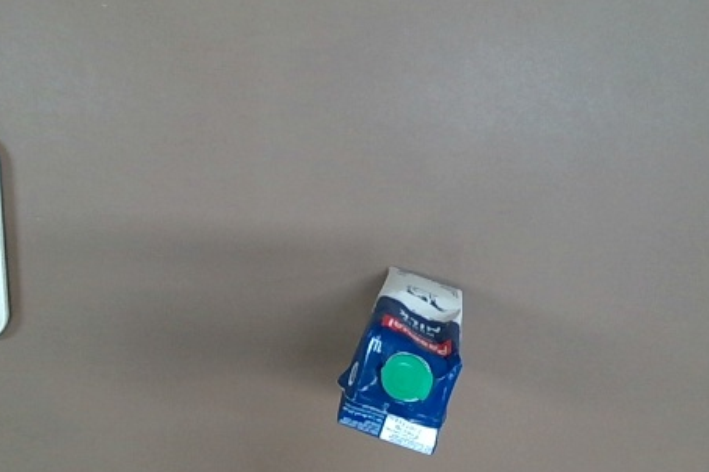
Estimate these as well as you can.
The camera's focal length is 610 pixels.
Operator: Need depth of the milk from the camera. Use m. Format: JSON
Robot: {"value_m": 0.406}
Operator: Quick check: the milk wider than 0.2m? Format: JSON
Robot: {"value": false}
